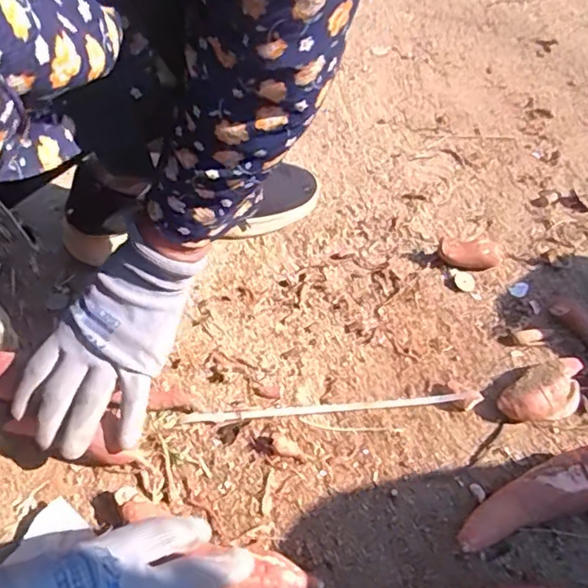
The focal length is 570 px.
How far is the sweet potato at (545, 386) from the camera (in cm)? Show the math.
Edge pixels: (496, 399), (580, 399)
Physical size ≈ 6.8 cm
Size in pixels = 580 - 496 = 84 px
Depth = focal length · physical size / size in pixels = 570 · 6.8 / 84 = 46.1 cm
